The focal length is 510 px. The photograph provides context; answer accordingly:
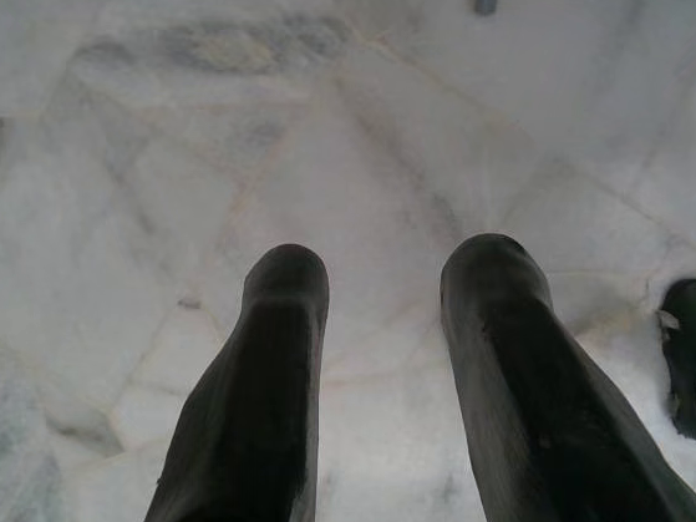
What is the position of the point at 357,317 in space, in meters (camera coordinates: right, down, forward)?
(0.013, 0.070, 0.643)

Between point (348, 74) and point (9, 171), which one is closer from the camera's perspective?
point (348, 74)

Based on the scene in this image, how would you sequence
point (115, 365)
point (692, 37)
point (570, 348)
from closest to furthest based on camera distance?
point (570, 348) → point (692, 37) → point (115, 365)

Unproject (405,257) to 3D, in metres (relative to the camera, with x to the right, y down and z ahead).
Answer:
(0.071, -0.005, 0.633)

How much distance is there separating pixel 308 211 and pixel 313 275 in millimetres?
558

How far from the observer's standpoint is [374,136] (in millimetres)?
633

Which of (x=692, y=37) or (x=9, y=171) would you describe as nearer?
(x=692, y=37)

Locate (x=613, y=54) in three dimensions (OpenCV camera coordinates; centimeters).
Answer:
(31.8, -24.8, 60.0)

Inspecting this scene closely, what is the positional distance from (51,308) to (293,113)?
0.424 metres

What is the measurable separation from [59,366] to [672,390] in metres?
0.785

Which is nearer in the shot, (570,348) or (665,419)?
(570,348)

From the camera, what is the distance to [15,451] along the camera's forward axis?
2.338 ft

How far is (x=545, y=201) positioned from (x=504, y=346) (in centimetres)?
59.2

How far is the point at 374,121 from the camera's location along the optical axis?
633 millimetres

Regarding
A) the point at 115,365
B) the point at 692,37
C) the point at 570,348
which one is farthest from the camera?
the point at 115,365

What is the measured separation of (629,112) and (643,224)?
13.5cm

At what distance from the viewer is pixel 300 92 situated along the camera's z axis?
644mm

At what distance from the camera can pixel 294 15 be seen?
2.111 ft

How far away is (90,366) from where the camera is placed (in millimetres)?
693

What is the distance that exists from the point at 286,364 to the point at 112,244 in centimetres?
69.4

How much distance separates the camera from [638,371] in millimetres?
605

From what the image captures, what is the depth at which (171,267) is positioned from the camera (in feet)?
2.210

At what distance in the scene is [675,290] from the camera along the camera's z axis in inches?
23.44
